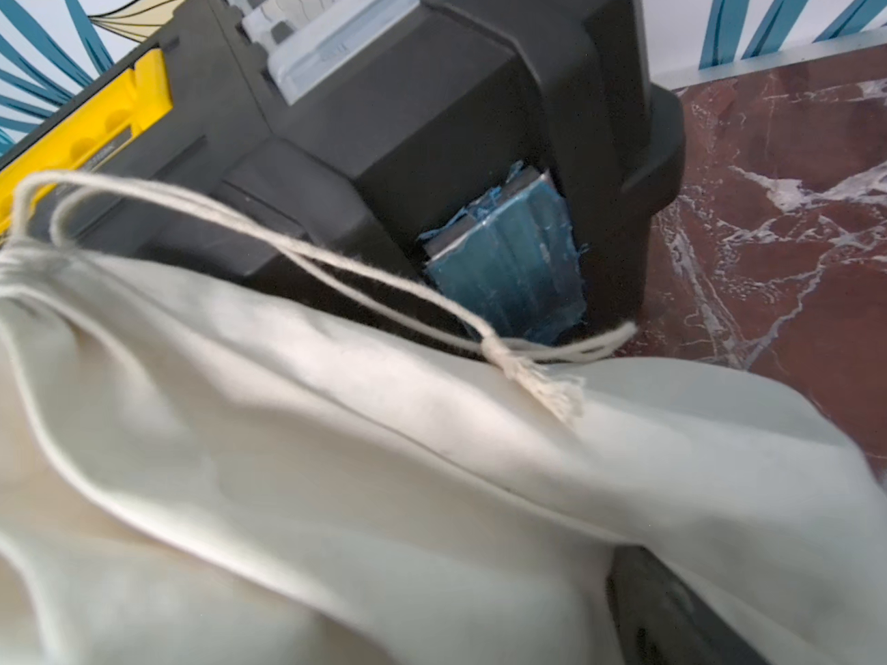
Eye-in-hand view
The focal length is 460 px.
**Going 5.7 inches along the direction the fingers point: short of the black toolbox at pixel (504, 76) still?**
no

**To aim at the black toolbox at pixel (504, 76), where should the TCP go, across and up or down, in inches?**
0.9 inches right, then 3.3 inches up

